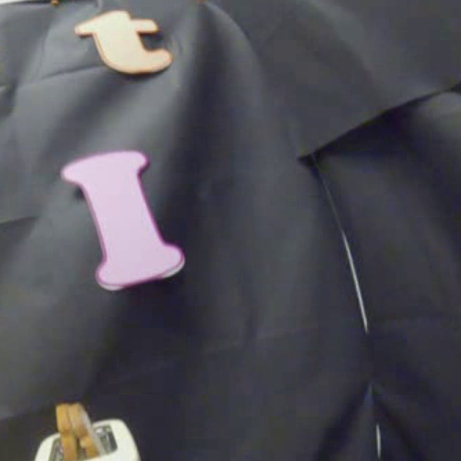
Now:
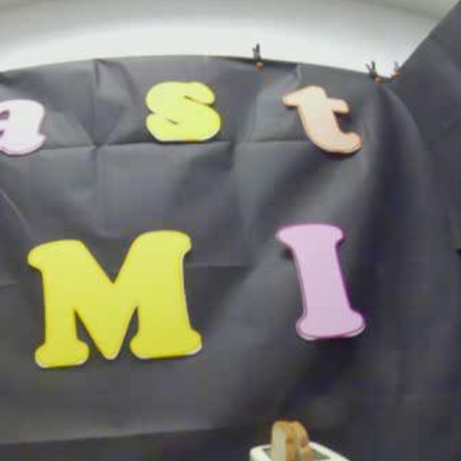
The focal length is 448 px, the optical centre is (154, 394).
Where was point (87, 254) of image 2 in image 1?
out of view
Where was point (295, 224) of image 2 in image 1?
[85, 158]
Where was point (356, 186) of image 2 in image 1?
[165, 104]
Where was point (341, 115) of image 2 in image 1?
[147, 35]
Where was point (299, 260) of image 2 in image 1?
[92, 198]
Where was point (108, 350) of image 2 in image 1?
out of view
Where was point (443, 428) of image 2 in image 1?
[313, 370]
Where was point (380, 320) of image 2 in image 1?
[210, 251]
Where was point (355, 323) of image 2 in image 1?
[170, 260]
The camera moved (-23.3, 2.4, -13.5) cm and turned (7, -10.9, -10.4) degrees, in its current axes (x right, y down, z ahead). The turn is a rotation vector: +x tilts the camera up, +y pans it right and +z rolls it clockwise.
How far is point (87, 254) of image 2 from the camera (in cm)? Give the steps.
Same point in image 1: out of view, so can't triangulate
Estimated depth ≈ 92.7 cm
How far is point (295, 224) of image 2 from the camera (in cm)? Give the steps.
Same point in image 1: (85, 158)
Lens distortion: too large to triangulate
Estimated depth ≈ 95.1 cm
